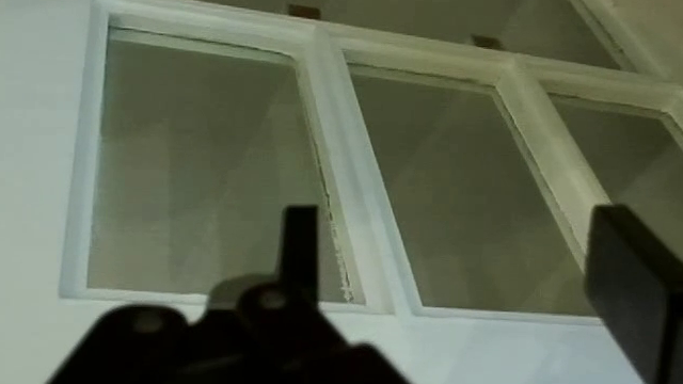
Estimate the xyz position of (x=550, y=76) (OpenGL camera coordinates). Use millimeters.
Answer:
(132, 74, -498)

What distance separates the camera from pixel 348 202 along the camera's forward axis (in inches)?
13.73

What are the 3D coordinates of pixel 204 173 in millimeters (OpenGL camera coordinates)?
(-64, 9, -361)

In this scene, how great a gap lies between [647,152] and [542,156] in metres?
0.095

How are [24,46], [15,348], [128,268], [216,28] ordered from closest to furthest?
[15,348] < [128,268] < [24,46] < [216,28]

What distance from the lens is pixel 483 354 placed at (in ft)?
0.995

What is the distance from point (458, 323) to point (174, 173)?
143 mm

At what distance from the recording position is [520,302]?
353mm

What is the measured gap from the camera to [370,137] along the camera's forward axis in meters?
0.411

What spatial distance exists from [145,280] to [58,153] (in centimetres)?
6.4

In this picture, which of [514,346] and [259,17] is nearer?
[514,346]

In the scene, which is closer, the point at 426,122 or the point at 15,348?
the point at 15,348

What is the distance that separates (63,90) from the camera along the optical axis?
13.47 inches

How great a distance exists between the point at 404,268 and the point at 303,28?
0.183 meters

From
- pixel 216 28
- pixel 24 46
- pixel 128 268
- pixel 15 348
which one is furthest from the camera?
pixel 216 28

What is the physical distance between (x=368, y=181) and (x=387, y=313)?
0.075 m

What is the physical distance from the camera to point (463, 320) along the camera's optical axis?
313 mm

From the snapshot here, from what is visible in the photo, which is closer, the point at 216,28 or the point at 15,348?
the point at 15,348

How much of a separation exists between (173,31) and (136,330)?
33.9 centimetres

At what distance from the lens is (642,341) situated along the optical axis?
0.144 metres

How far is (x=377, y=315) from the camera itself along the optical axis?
29.9 centimetres

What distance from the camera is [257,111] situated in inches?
15.92

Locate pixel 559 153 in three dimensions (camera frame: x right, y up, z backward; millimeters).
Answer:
(118, 22, -429)
